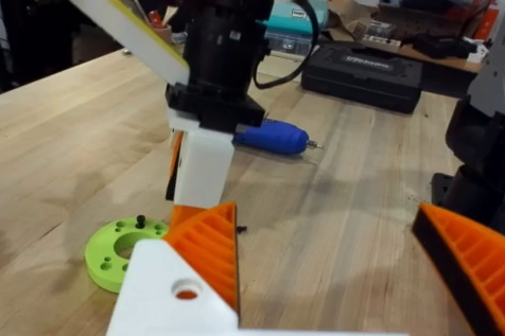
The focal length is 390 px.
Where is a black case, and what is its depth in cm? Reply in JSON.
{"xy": [360, 74], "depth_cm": 79.5}
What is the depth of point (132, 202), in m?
0.461
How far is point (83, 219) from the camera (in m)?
0.426
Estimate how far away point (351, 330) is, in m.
0.345
